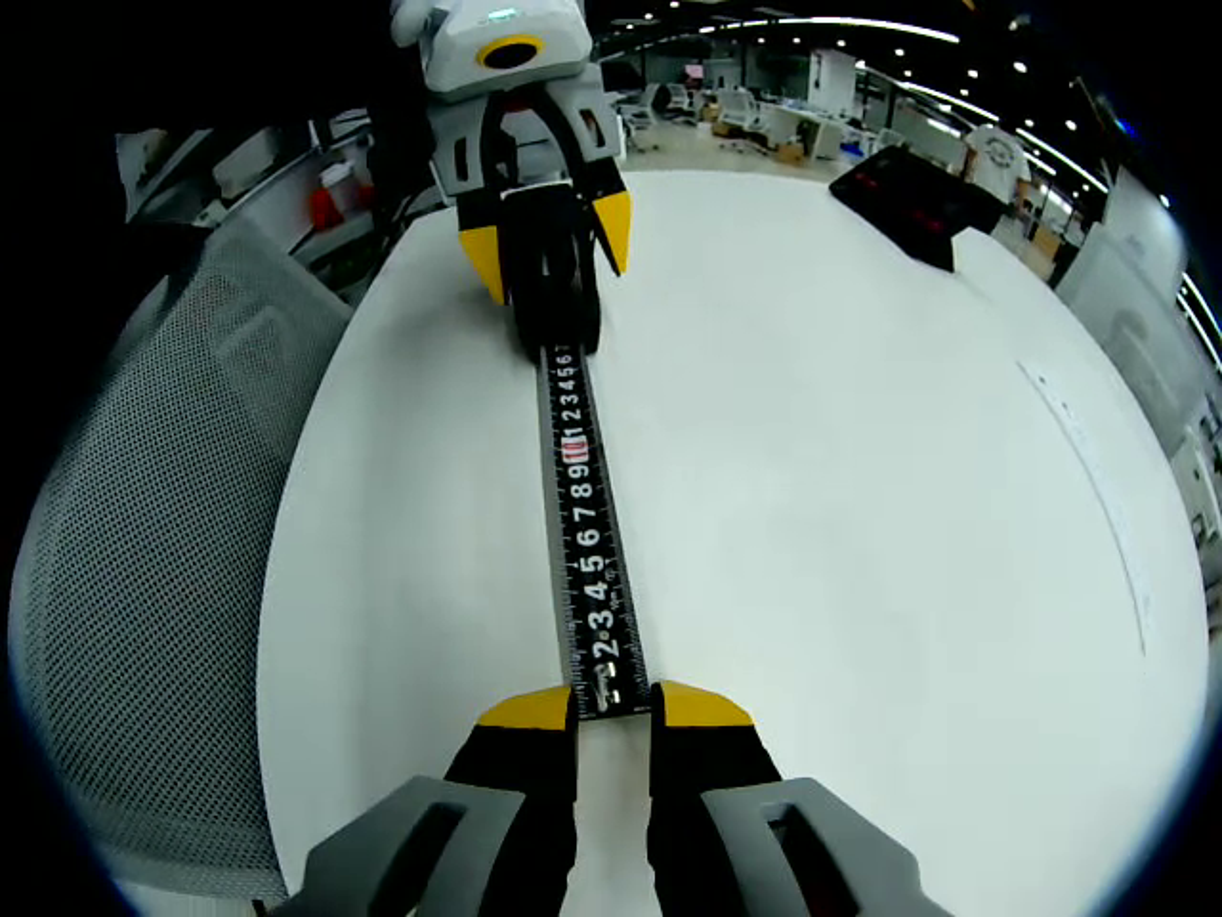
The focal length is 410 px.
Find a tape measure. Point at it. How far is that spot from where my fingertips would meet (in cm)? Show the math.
Where the fingertips would meet: at (629, 667), depth ≈ 12.5 cm
Tape measure: at (608, 677), depth ≈ 11.5 cm
Ahead = object depth − fingertip depth = 11.5 − 12.5 = -1.0 cm
Right of the fingertips ≈ -0.7 cm
Down from the fingertips ≈ -0.2 cm
Straight-line distance = √(ahead² + right² + down²) = √((-1.0)² + (-0.7)² + (-0.2)²) = 1.2 cm
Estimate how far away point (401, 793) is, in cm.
4.6
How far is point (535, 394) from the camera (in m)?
0.19
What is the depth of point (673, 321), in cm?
21.5
